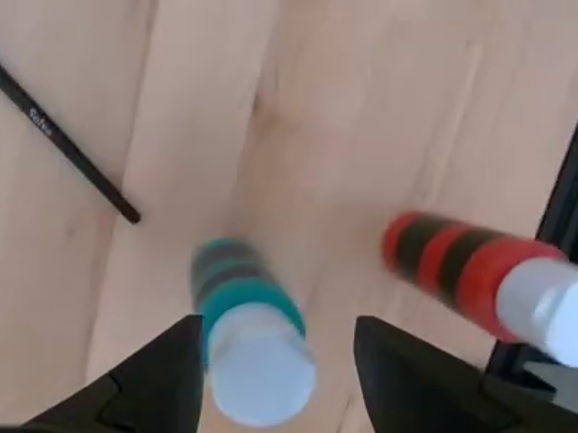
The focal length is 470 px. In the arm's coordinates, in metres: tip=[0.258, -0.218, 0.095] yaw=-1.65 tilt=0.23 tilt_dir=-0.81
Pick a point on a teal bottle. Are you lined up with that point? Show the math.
Teal bottle: pixel (244, 334)
Going straight down, the gripper lands at: (279, 334)
Offset right in the image ≈ -0.008 m
Offset up in the image ≈ -0.001 m
Image right, in the arm's axes = (cos(yaw), sin(yaw)) = (cos(-1.65), sin(-1.65)) = (-0.079, -0.997)
Image up, in the arm's axes = (-sin(yaw), cos(yaw)) = (0.997, -0.079)
Move = offset right × image right + offset up × image up = -0.008 × (-0.079, -0.997) + (-0.001) × (0.997, -0.079) = (0.000, 0.008) m
New position = tip + move = (0.258, -0.218) + (0.000, 0.008) = (0.258, -0.210) m
Length of the move = √(0.000² + 0.008²) = 0.008 m
Lined up (within 0.02 m)? 0.008 < 0.02, so yes
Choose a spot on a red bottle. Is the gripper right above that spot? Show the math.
Red bottle: pixel (495, 277)
Going straight down, the gripper lands at: (279, 334)
Offset right in the image ≈ 0.075 m
Offset up in the image ≈ 0.006 m
Image right, in the arm's axes = (cos(yaw), sin(yaw)) = (cos(-1.65), sin(-1.65)) = (-0.079, -0.997)
Image up, in the arm's axes = (-sin(yaw), cos(yaw)) = (0.997, -0.079)
Move = offset right × image right + offset up × image up = 0.075 × (-0.079, -0.997) + 0.006 × (0.997, -0.079) = (0.000, -0.075) m
New position = tip + move = (0.258, -0.218) + (0.000, -0.075) = (0.258, -0.293) m
Length of the move = √(0.000² + (-0.075)²) = 0.075 m
Lined up (within 0.02 m)? 0.075 ≥ 0.02, so no
